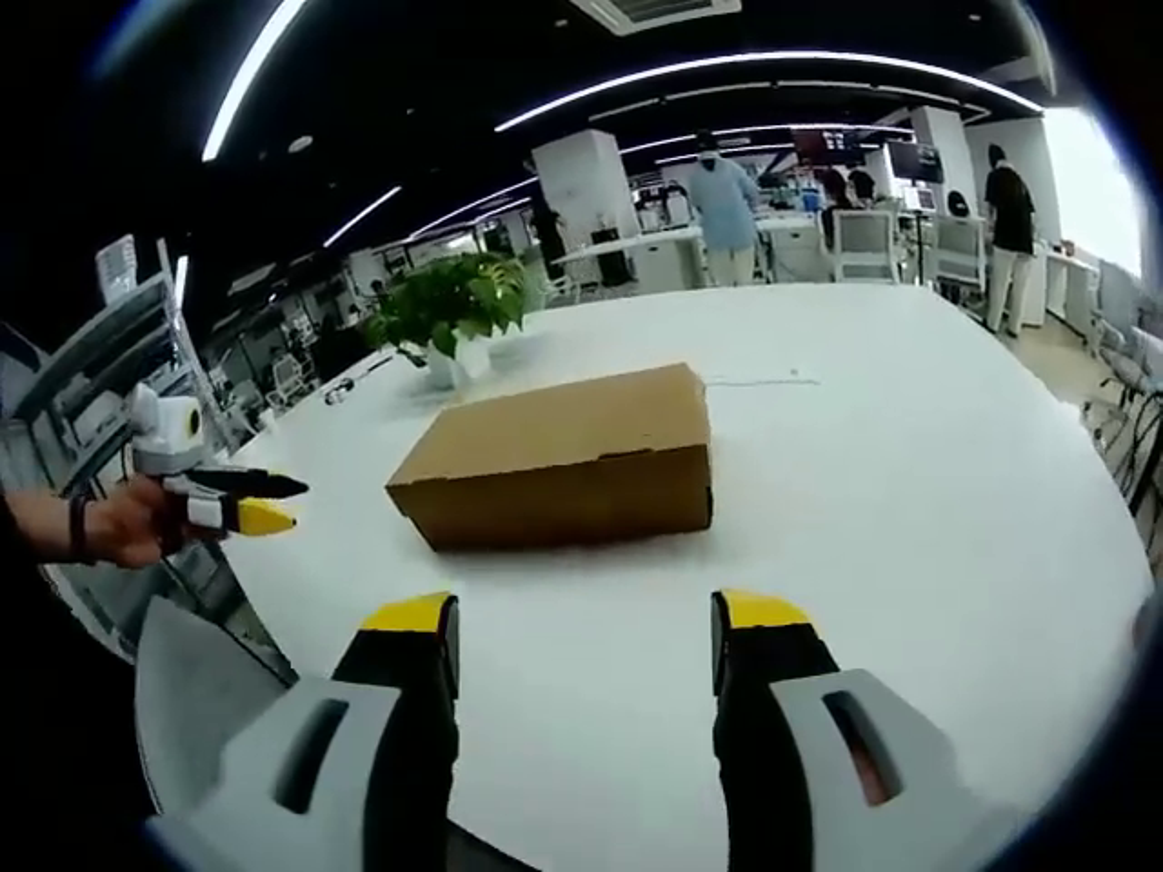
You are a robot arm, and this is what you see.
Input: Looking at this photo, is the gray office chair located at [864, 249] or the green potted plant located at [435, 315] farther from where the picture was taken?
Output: gray office chair
